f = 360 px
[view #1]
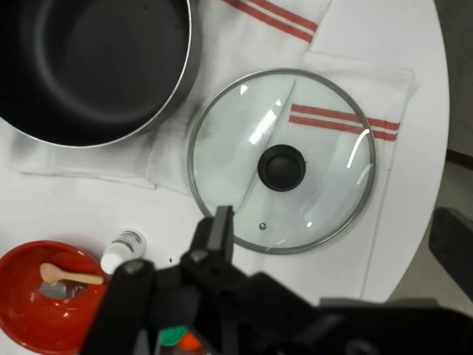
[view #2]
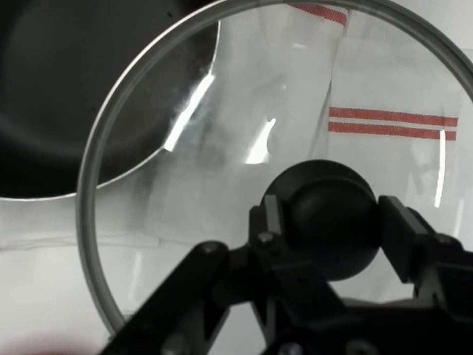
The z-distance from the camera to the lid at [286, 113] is 36 centimeters.
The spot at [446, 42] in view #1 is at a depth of 114 centimeters.
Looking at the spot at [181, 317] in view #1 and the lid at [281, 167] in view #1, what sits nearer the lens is the spot at [181, 317] in view #1.
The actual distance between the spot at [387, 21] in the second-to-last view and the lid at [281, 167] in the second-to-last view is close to 22 centimeters.
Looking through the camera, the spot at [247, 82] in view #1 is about 47 centimeters away.
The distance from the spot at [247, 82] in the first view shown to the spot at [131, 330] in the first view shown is 41 centimeters.
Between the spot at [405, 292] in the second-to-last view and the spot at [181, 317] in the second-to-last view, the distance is 146 centimeters.
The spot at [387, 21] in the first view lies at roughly 44 centimeters from the camera.
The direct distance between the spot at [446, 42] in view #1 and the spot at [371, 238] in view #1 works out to 97 centimeters.
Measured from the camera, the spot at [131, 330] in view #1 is 9 centimeters away.
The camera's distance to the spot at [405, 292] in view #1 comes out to 135 centimeters.
